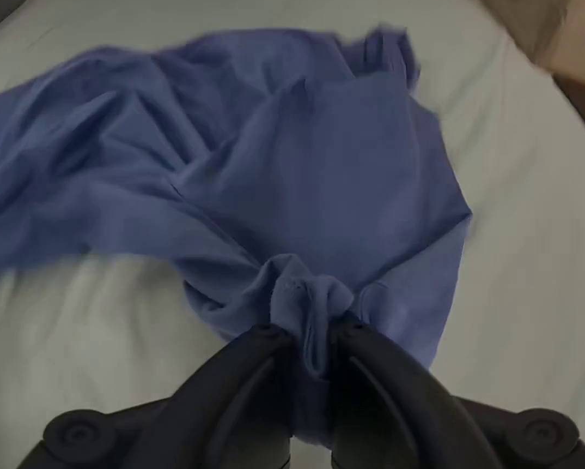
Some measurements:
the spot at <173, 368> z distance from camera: 6.4 inches
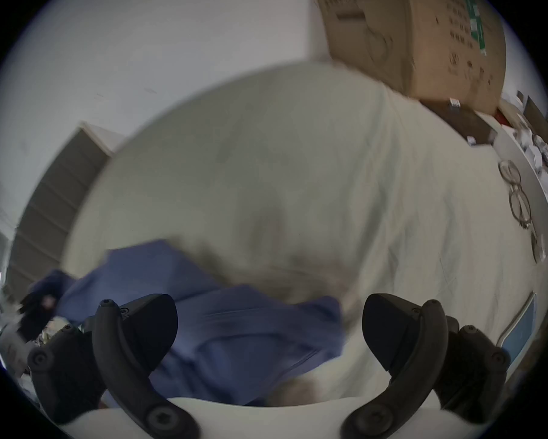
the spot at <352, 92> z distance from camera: 9.6 inches
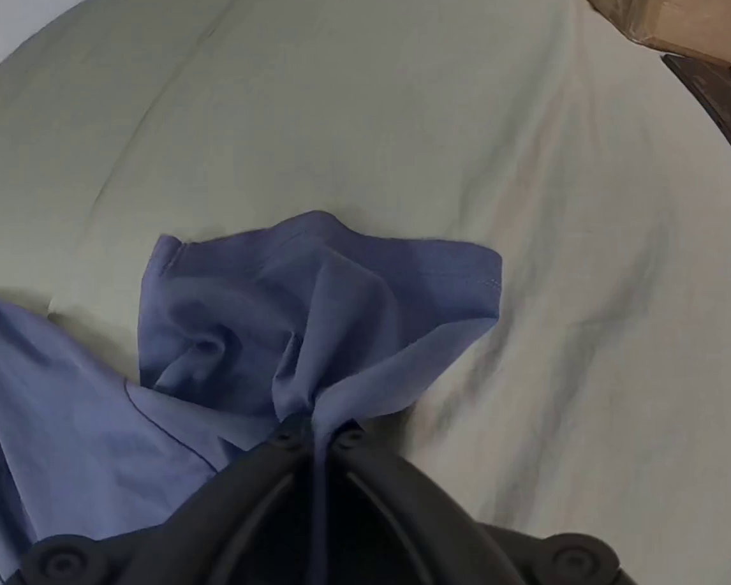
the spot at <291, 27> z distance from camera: 9.3 inches
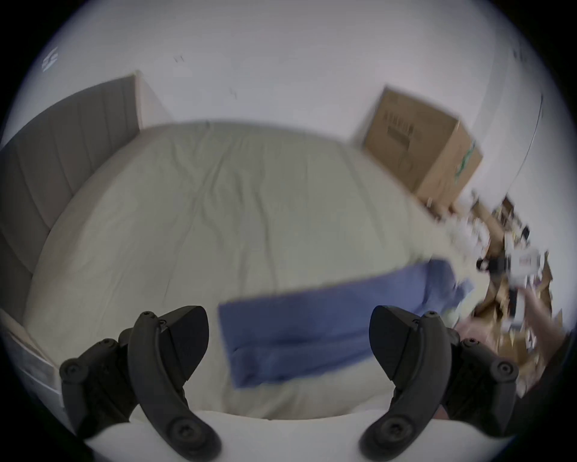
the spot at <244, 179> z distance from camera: 19.3 inches
